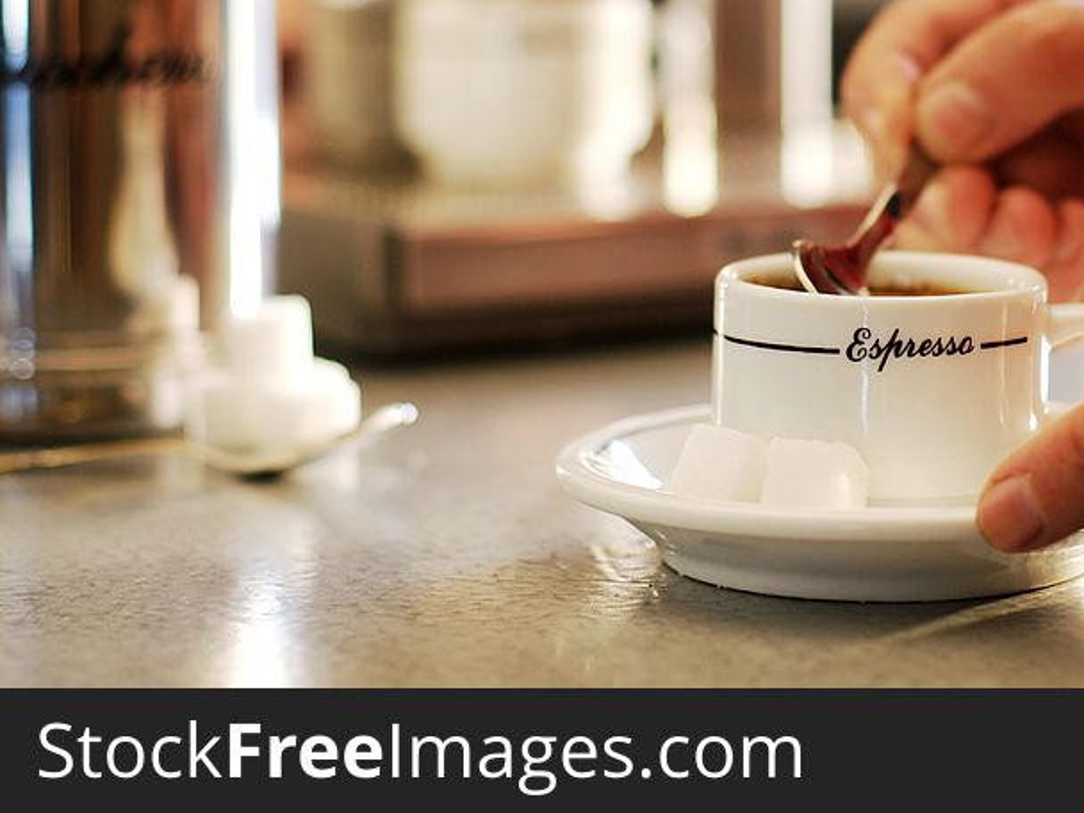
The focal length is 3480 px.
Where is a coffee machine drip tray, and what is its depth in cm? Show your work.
Pixel: (557, 243)
Edges: (279, 286), (867, 195)
Apparent size = √((867 - 279)² + (286 - 195)²) = 595 px
True size ≈ 17.6 cm
Depth = focal length × true size / apparent size = 3480 × 17.6 / 595 = 102.9 cm
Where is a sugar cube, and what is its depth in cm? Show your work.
Pixel: (815, 475)
Edges: (767, 471), (870, 480)
Apparent size = √((870 - 767)² + (480 - 471)²) = 103 px
True size ≈ 2.1 cm
Depth = focal length × true size / apparent size = 3480 × 2.1 / 103 = 71.0 cm
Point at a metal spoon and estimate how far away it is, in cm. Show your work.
Pixel: (865, 239)
Edges: (810, 291), (933, 163)
Apparent size = √((933 - 810)² + (291 - 163)²) = 178 px
True size ≈ 4.0 cm
Depth = focal length × true size / apparent size = 3480 × 4.0 / 178 = 78.2 cm
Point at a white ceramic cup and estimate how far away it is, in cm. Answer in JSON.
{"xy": [903, 366], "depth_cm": 71.1}
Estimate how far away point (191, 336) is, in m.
0.86
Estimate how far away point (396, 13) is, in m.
1.08
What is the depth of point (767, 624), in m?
0.69
